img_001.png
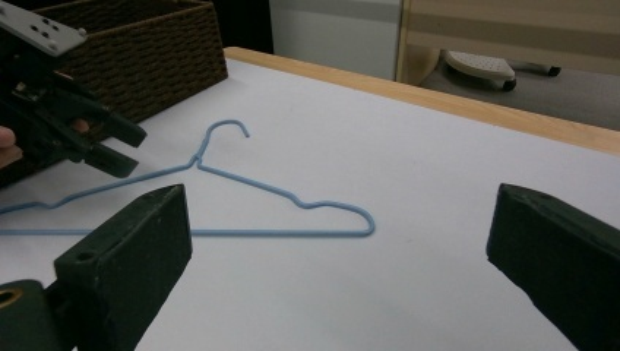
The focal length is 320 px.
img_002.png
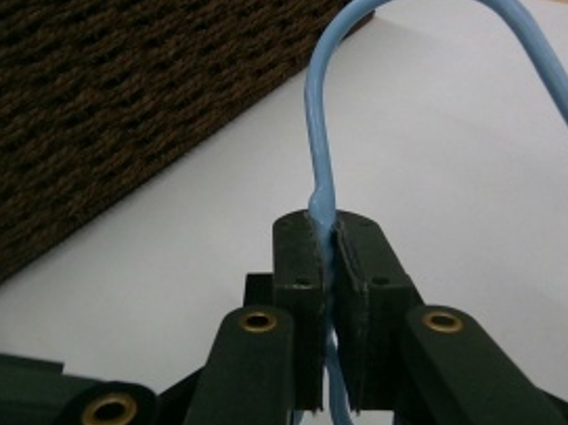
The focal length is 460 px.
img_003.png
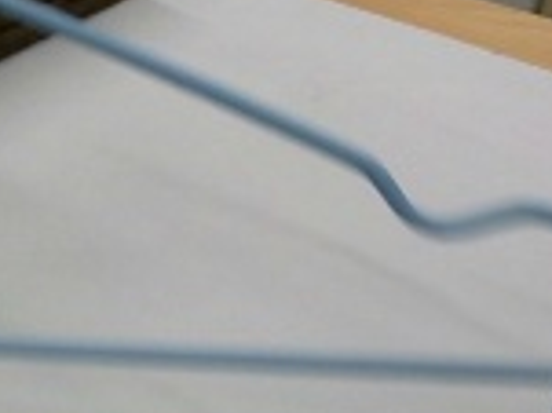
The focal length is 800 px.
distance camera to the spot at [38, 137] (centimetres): 39
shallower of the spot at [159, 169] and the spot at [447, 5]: spot at [159, 169]
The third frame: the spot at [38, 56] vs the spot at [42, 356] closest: spot at [42, 356]
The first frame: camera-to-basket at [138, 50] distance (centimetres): 42
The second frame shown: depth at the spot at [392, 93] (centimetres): 26
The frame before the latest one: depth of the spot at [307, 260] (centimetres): 9
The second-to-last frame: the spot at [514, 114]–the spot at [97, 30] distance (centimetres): 20
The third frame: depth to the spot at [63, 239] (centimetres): 33
